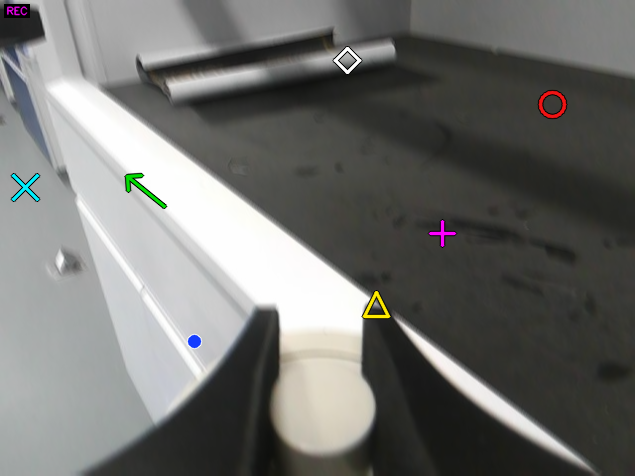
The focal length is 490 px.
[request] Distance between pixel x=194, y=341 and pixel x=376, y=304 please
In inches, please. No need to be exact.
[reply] 11
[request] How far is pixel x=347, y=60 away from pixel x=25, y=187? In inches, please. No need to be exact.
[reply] 90
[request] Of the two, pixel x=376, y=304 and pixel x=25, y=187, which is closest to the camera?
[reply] pixel x=376, y=304
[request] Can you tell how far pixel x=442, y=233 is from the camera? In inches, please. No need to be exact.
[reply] 17
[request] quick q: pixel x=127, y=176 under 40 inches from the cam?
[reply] yep
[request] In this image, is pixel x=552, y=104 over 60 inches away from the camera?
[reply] nope
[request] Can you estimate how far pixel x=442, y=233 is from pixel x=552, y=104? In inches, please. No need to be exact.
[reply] 16
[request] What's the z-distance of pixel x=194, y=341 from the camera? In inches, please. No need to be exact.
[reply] 20
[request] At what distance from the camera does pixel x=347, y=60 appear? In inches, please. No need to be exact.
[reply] 34
